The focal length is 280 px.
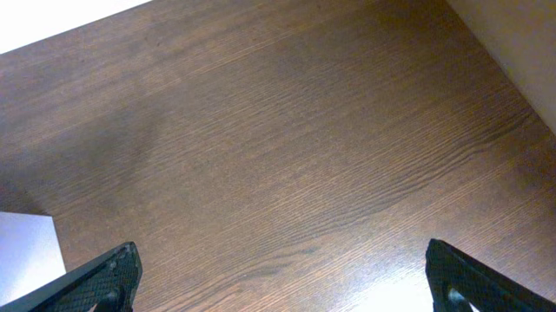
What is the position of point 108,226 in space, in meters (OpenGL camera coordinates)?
(-0.196, -0.084, -0.328)

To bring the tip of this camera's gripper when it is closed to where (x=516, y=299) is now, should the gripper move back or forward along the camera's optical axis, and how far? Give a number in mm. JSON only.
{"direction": "back", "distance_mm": 35}

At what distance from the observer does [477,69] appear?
1.374ft

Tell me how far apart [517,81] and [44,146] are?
66.1 cm

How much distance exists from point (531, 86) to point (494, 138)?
0.339ft

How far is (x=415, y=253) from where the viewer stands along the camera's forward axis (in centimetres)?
33.8

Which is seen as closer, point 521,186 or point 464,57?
point 521,186

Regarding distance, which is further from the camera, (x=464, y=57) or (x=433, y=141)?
(x=464, y=57)

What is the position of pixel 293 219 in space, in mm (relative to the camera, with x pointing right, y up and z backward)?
(21, -79, -341)

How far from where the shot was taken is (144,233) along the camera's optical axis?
1.075 feet

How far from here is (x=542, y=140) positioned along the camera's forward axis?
391mm

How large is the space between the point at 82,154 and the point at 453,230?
0.47 metres

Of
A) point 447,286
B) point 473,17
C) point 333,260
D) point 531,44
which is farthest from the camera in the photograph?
point 473,17

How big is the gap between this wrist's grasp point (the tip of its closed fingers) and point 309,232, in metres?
0.25

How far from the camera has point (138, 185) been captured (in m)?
0.34

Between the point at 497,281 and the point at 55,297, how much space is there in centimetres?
10.1

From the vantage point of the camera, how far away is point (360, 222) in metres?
0.34

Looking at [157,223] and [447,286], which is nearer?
[447,286]

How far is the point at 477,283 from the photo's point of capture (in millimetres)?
71

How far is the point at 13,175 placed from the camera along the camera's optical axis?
338mm

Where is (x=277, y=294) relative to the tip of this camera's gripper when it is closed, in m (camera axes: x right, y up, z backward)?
(0.003, -0.123, -0.222)

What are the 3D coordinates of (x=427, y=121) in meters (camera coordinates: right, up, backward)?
(0.212, 0.046, -0.389)

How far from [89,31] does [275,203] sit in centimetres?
36.1

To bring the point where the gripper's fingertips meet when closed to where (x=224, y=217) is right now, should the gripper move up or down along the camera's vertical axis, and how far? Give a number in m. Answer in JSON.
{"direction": "down", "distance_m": 0.041}

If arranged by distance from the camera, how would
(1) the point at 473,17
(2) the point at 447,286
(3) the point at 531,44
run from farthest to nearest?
(1) the point at 473,17 > (3) the point at 531,44 > (2) the point at 447,286

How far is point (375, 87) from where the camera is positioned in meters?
0.40
